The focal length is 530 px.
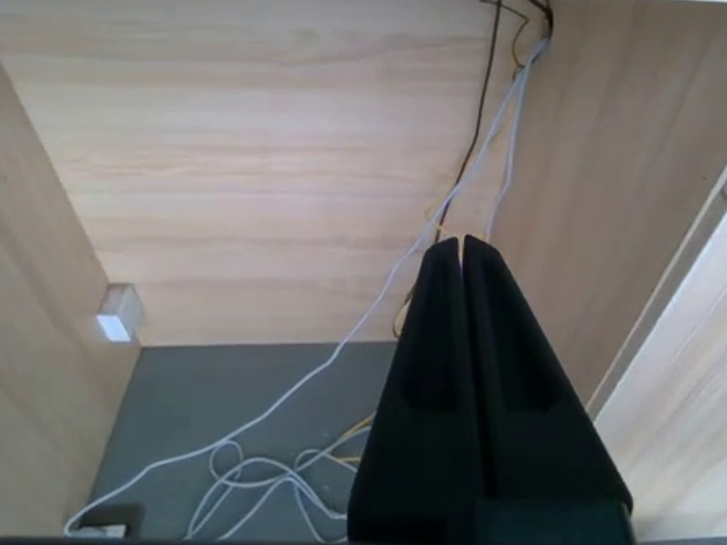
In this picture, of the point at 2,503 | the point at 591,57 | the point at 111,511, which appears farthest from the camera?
the point at 111,511

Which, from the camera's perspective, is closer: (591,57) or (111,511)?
(591,57)

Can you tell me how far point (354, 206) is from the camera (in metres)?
0.950

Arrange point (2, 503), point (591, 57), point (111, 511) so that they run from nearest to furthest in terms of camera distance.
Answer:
point (591, 57)
point (2, 503)
point (111, 511)

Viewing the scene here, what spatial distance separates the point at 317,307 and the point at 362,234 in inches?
8.67

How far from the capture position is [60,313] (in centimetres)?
92.6

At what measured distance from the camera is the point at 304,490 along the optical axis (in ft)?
3.311

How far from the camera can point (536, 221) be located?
2.371 ft

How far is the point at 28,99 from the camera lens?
0.828 metres

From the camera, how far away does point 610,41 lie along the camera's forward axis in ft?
1.723

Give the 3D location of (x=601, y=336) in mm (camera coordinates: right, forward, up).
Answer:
(238, 529, -65)

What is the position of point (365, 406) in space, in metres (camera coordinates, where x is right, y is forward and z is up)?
(0.005, 1.124, -0.277)

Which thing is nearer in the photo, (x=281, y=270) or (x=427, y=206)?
(x=427, y=206)

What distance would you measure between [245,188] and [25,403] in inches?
17.59

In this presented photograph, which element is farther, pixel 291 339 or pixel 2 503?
pixel 291 339

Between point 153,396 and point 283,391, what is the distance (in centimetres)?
25.3

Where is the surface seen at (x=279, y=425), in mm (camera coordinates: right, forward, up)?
(-162, 1092, -303)

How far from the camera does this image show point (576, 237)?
1.945ft

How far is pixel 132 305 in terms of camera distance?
108.1cm

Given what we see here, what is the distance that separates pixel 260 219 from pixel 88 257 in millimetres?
301

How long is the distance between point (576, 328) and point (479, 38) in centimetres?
41.8

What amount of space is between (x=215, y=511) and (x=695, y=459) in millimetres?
783

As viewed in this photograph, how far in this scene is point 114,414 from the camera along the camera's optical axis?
1.100 meters
